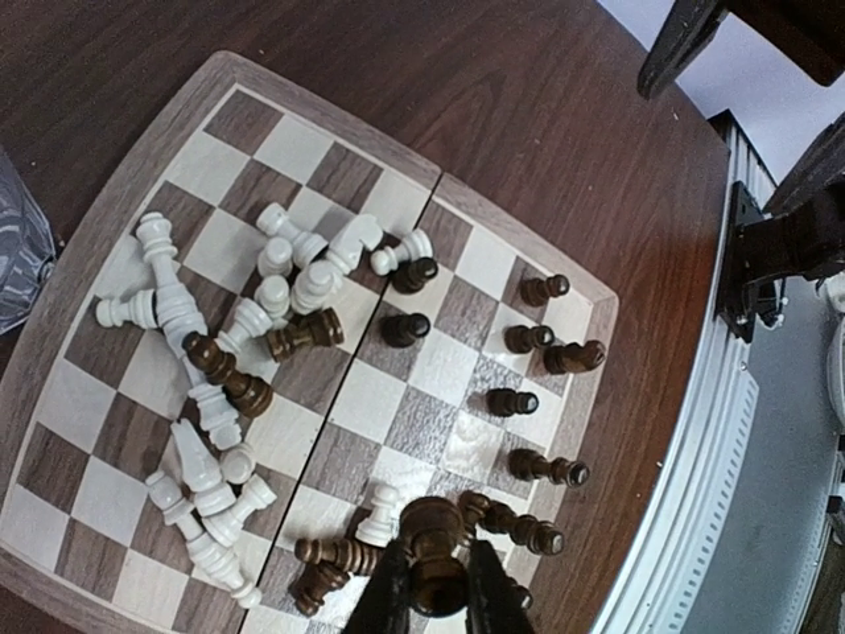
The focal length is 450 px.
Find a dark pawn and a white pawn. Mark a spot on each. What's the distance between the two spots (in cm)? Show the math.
Dark pawn: at (400, 329), depth ≈ 19.2 cm
White pawn: at (415, 247), depth ≈ 20.2 cm
Difference in the image plane ≈ 3.8 cm
Depth difference = 20.2 − 19.2 = 1.0 cm
Distance = √(difference in the image plane² + depth difference²) = √(3.8² + 1.0²) = 3.9 cm
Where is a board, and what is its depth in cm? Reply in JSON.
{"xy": [365, 412], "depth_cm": 19.6}
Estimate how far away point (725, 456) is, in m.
0.350
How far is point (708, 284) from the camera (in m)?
0.373
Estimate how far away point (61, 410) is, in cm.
14.0
